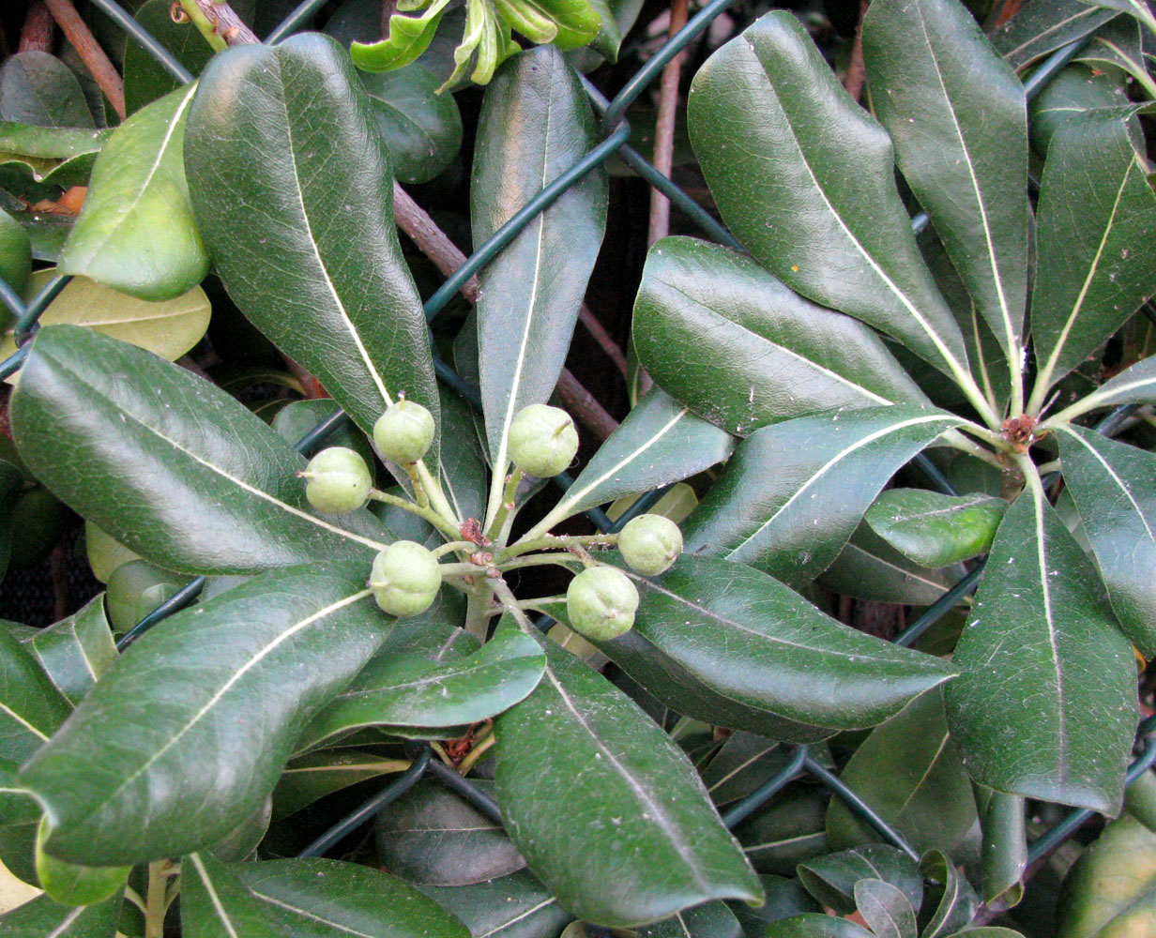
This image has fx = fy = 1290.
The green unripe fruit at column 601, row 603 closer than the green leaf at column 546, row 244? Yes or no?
yes
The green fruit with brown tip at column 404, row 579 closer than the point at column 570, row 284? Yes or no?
yes
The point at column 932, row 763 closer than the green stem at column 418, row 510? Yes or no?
no
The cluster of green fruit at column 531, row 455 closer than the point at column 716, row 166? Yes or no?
yes
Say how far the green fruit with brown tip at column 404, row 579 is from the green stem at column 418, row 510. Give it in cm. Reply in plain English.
As the crow flies, the green fruit with brown tip at column 404, row 579 to the green stem at column 418, row 510 is 2.8 cm.
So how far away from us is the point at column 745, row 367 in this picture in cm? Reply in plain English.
The distance from the camera to the point at column 745, row 367 is 24.5 cm.
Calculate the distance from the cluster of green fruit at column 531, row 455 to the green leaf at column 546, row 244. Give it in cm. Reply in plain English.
A straight line from the cluster of green fruit at column 531, row 455 to the green leaf at column 546, row 244 would be 5.7 cm long.
